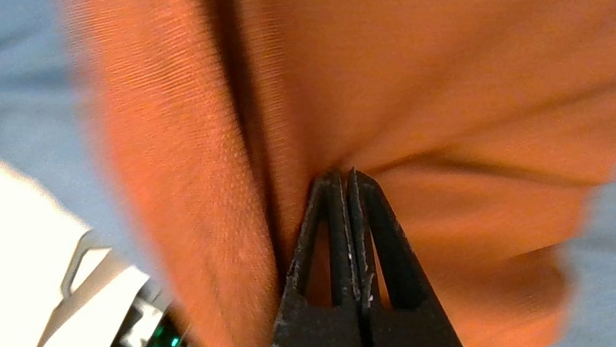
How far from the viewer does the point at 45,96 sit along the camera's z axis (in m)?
0.195

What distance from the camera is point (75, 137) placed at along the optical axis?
0.198 metres

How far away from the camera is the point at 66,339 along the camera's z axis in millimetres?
657

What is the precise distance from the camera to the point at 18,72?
19.6cm

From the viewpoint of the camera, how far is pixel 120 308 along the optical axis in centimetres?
62.9

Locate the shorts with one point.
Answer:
[470, 54]

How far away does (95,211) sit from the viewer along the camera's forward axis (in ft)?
0.732

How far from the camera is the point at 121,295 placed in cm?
61.9

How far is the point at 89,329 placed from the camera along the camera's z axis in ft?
2.125
